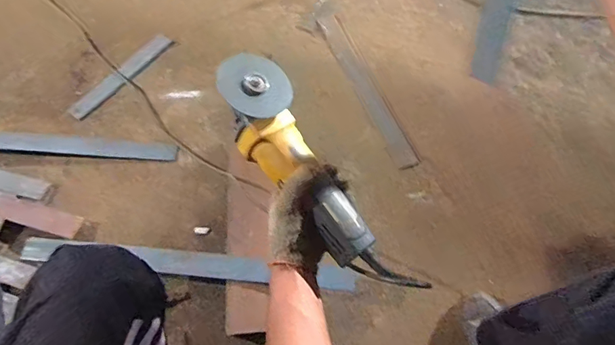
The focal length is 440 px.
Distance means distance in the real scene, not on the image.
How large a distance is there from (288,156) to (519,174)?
684 millimetres

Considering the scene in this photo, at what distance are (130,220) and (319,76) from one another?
557mm

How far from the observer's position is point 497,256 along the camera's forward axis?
2.947ft

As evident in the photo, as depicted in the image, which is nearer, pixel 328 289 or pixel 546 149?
pixel 328 289

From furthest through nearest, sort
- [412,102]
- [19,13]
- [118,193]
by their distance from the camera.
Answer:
[19,13], [412,102], [118,193]

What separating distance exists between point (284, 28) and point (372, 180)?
1.631 feet

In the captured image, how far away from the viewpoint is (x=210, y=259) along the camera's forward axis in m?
0.821

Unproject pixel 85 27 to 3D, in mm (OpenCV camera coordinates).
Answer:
(-608, -398, 1195)

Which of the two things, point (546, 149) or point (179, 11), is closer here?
point (546, 149)

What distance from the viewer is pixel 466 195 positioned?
3.168 feet

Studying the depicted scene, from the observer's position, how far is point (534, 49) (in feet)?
3.695

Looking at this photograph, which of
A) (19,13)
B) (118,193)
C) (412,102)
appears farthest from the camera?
(19,13)

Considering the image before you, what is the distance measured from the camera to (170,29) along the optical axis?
1.201 m

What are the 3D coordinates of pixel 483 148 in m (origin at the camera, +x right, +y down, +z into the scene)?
(0.412, -0.056, 1.018)

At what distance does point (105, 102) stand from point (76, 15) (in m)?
0.335

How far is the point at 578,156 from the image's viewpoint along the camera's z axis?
99.4 centimetres

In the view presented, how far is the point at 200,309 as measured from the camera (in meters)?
0.857

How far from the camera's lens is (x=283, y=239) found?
0.510m

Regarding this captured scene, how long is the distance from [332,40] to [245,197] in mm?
517

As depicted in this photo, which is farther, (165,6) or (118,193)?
(165,6)

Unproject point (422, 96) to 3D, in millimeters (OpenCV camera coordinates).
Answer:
(284, -189, 1078)

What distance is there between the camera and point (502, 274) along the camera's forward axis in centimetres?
87.6

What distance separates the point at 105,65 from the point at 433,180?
884 mm
